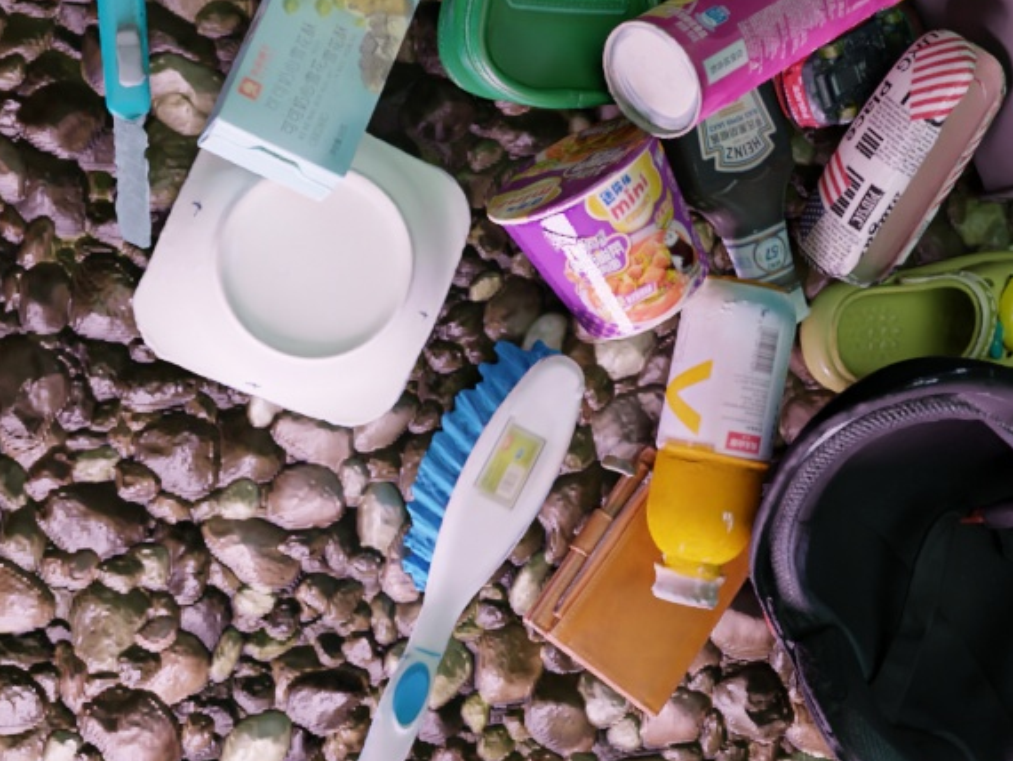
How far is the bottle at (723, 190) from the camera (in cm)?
100.2
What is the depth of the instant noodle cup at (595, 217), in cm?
94.4
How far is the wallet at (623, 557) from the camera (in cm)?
98.4
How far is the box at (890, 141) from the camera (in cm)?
96.7
